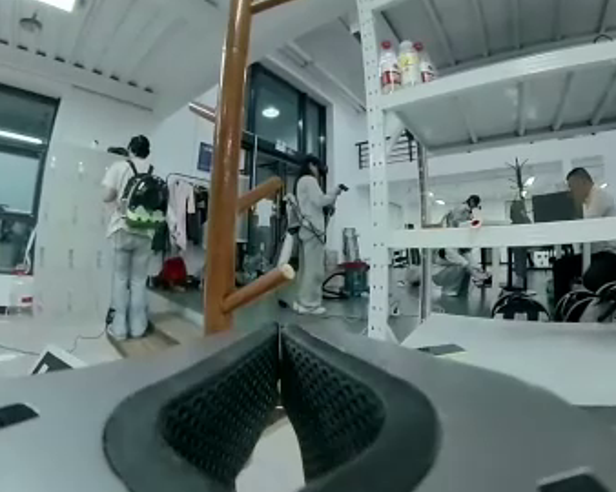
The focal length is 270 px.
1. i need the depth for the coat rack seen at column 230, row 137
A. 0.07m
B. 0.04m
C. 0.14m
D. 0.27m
D
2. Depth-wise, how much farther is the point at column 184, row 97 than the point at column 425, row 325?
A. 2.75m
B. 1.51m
B
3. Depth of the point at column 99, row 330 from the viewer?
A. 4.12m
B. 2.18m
B
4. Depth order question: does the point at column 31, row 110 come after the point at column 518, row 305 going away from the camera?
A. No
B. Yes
B
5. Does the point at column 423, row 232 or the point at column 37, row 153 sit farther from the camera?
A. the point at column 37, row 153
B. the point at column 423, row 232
A
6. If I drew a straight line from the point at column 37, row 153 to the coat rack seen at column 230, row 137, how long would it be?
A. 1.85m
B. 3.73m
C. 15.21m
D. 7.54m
B
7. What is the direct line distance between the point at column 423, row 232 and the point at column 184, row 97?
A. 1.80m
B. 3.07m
B
